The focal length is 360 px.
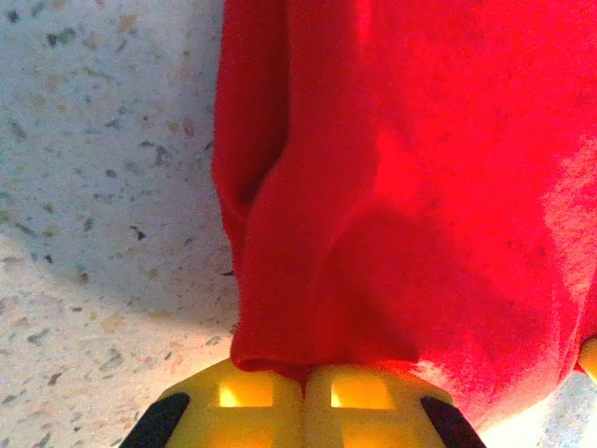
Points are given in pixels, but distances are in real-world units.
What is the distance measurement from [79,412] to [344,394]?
0.176 ft

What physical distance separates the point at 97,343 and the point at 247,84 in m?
0.058

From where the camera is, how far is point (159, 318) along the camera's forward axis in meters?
0.075

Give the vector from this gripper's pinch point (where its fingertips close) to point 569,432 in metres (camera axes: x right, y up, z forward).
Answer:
(0.197, -0.118, 0.170)

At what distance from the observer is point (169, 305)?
0.076m

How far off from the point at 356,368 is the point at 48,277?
59 mm

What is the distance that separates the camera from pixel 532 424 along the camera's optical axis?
21.7cm

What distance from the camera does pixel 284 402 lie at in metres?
0.061

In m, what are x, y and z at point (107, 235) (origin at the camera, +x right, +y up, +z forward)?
(-0.035, -0.002, 0.065)

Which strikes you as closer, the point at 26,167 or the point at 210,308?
the point at 26,167

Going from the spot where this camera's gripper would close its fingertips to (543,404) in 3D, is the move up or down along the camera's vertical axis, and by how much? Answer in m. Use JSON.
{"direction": "down", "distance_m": 0.074}

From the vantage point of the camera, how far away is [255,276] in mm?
75

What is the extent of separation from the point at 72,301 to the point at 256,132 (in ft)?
0.151

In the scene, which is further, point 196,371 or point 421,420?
point 196,371

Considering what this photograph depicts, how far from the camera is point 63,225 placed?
0.061 meters

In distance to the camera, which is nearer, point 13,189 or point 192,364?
point 13,189

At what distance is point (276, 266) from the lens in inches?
2.98

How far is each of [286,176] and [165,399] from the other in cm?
4.6

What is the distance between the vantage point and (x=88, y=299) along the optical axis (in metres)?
0.067

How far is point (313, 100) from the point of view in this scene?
0.072 m

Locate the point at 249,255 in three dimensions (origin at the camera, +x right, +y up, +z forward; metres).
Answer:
(-0.010, -0.006, 0.073)

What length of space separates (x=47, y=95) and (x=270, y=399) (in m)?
0.062

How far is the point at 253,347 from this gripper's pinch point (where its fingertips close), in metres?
0.021

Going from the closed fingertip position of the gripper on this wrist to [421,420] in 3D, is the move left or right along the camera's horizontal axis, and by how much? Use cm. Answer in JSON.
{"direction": "right", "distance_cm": 1.8}

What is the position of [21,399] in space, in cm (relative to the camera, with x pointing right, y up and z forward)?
(-5.1, -3.2, 6.6)
